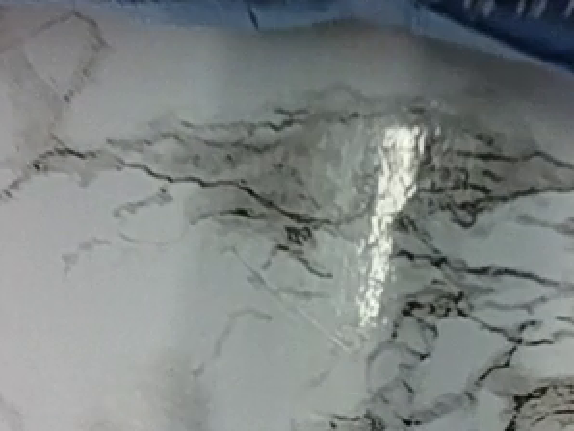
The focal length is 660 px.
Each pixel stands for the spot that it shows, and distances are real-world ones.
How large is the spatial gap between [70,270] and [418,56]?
9.9cm

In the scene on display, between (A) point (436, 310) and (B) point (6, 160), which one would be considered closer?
(A) point (436, 310)

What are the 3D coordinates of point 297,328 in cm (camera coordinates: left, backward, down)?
(-0.2, -14.9, 2.5)

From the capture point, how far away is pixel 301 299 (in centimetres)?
14.9

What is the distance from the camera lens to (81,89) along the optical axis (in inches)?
6.43

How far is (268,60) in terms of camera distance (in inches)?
6.03

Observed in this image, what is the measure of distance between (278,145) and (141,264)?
0.143 ft

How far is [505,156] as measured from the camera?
0.463 ft

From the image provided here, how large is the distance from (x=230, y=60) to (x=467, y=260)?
72 millimetres

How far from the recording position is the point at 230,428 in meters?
0.151

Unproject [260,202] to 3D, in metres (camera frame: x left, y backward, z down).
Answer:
(0.006, -0.152, -0.003)

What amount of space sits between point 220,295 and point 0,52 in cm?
9.2

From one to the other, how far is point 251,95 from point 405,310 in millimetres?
61

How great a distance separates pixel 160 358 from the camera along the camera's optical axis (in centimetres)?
15.6

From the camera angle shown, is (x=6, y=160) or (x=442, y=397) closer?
(x=442, y=397)

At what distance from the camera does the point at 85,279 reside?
161 millimetres

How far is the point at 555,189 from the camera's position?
138 millimetres

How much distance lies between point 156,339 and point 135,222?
0.029m

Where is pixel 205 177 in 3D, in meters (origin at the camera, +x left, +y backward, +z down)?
(0.019, -0.155, -0.009)

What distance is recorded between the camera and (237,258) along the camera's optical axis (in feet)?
0.501
